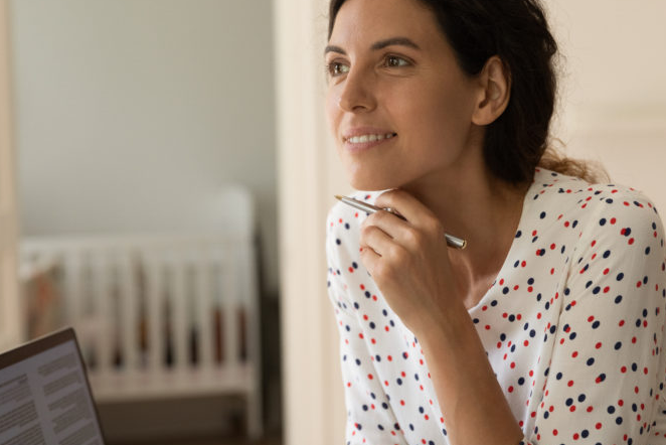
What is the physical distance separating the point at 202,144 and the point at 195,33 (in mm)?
574

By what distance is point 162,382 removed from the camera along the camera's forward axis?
13.7ft

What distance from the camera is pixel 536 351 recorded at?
1.11m

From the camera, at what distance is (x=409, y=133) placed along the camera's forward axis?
1.13 meters

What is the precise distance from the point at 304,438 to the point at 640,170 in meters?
1.51

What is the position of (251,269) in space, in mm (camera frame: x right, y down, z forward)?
(-359, 205, 4259)

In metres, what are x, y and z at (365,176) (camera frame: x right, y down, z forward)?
(0.04, -0.05, 1.14)

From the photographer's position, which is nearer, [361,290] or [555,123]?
[361,290]

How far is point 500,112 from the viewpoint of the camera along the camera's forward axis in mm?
1185

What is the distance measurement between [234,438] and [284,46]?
209 centimetres

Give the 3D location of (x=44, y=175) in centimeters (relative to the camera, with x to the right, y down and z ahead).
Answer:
(-147, -24, 497)

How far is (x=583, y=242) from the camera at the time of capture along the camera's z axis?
107 centimetres

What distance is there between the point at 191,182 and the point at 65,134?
68cm

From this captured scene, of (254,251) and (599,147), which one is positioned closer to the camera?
(599,147)

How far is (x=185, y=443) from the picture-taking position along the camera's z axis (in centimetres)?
453

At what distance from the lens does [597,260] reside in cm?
104

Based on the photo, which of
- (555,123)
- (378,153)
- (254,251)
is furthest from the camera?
(254,251)

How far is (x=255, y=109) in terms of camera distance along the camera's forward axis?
16.6 feet

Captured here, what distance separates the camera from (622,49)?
3366 mm

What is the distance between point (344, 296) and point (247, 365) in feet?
9.84

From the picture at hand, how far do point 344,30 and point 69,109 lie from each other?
4044 millimetres

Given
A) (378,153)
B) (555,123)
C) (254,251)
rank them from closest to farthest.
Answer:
(378,153) < (555,123) < (254,251)
